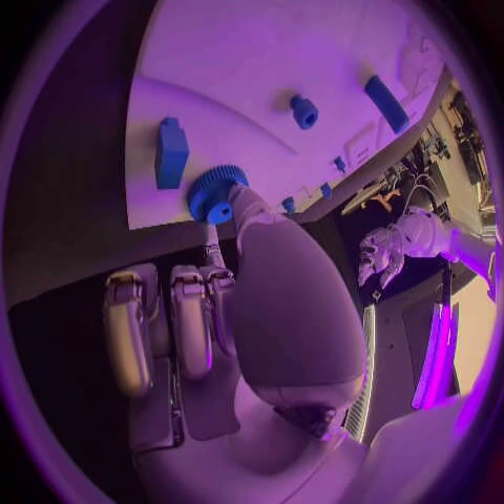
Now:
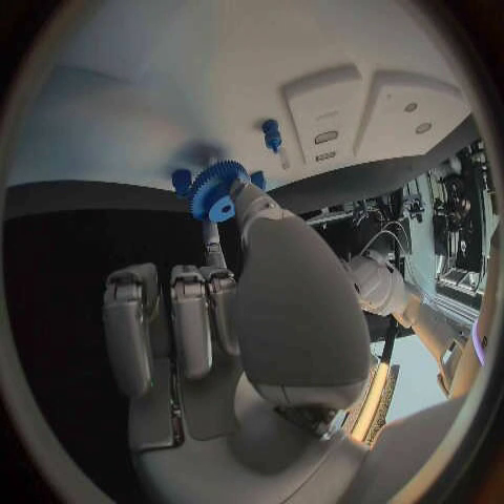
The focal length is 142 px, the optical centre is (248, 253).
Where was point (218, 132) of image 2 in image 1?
[314, 169]
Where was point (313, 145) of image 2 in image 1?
[356, 157]
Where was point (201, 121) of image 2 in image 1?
[310, 167]
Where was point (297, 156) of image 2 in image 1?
[346, 165]
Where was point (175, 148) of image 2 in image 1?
[292, 183]
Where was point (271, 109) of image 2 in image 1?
[338, 151]
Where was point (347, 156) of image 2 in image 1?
[373, 150]
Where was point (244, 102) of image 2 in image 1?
[329, 153]
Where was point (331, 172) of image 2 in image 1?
[364, 163]
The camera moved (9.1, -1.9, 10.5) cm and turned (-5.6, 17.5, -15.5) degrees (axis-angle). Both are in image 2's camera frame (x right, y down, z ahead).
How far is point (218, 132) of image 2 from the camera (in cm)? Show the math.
Match in image 1: (314, 169)
Lens distortion: too large to triangulate
Depth by eye ≈ 9.8 cm
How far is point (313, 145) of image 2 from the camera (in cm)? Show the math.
Match in image 1: (356, 157)
Lens distortion: too large to triangulate
Depth by eye ≈ 11.8 cm
